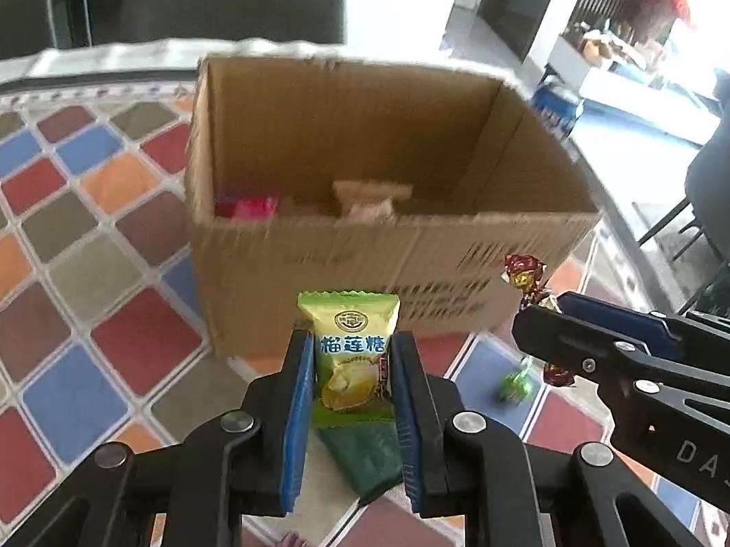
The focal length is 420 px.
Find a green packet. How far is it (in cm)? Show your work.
Position in the image: (355, 325)
Opposite edges: (348, 291), (352, 423)
Span in the image = √((352 - 348)² + (423 - 291)²) = 132 px
Physical span ≈ 3.9 cm
Distance = focal length × physical span / span in the image = 420 × 3.9 / 132 = 12.4 cm
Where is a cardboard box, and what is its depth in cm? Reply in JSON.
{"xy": [282, 127], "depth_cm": 30.0}
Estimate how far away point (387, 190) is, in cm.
34.7
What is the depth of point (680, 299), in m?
1.402
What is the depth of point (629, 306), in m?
0.376
